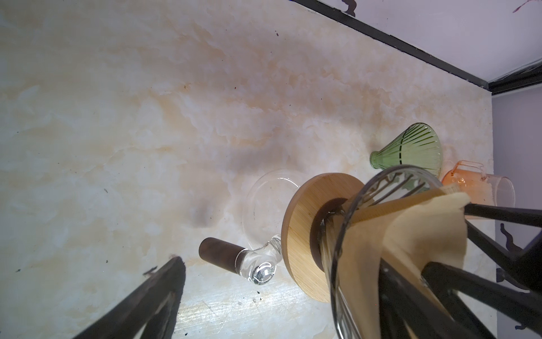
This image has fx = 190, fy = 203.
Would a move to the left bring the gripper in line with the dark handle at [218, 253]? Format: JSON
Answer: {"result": true}
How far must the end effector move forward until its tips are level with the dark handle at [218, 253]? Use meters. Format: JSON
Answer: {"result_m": 0.062}
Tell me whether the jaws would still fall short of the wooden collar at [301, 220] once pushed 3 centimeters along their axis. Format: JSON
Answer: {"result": true}
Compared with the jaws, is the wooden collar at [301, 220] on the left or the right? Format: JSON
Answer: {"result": "right"}
